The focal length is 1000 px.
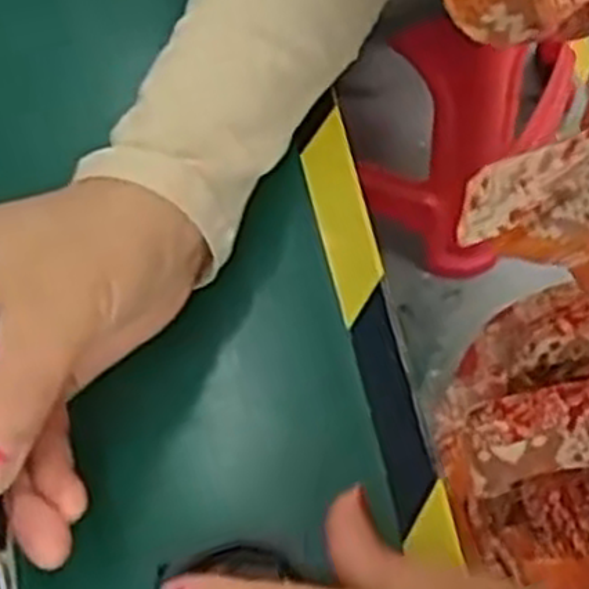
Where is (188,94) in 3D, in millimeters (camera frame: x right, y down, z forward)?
(-34, -66, 328)

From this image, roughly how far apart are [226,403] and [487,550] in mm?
173

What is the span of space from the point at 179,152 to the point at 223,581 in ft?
0.424

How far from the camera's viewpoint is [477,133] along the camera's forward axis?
37.90 inches

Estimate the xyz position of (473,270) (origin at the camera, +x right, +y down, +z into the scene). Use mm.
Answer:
(207, -28, 1144)

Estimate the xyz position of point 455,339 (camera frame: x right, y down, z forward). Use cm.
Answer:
(18.1, 5.0, 112.0)

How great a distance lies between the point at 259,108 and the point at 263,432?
125mm

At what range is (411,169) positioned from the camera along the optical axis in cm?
126.8

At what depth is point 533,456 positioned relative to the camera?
0.456m

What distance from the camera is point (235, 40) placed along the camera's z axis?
13.38 inches

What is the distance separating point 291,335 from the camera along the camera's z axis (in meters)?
0.396

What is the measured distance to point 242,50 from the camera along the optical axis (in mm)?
340

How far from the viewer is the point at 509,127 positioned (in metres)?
0.952

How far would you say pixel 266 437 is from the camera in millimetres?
392

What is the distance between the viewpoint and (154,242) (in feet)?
1.005

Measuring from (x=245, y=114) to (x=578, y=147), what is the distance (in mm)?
120
